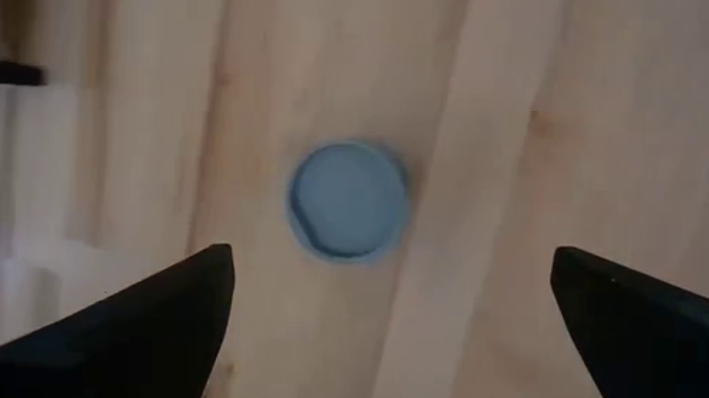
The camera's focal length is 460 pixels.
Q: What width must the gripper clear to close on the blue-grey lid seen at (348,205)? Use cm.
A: 6.6 cm
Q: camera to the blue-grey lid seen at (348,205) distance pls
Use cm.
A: 25.2 cm
